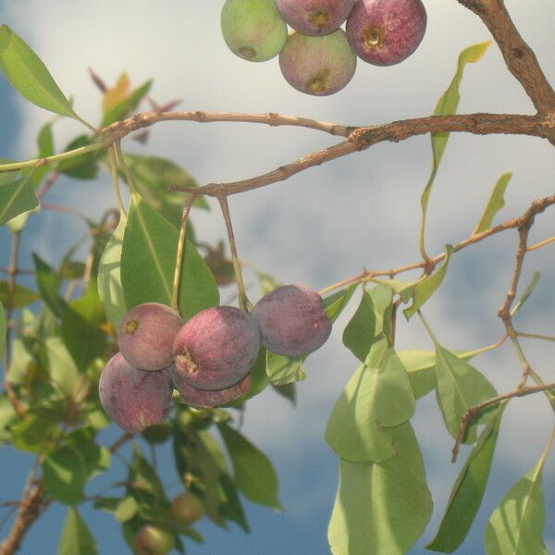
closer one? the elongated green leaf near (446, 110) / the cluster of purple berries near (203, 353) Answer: cluster of purple berries
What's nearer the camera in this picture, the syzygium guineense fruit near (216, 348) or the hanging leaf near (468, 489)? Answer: syzygium guineense fruit
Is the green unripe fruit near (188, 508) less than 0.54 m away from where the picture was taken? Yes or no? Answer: No.
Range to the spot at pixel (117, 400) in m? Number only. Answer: 0.439
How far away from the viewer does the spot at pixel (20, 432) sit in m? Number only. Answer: 0.732
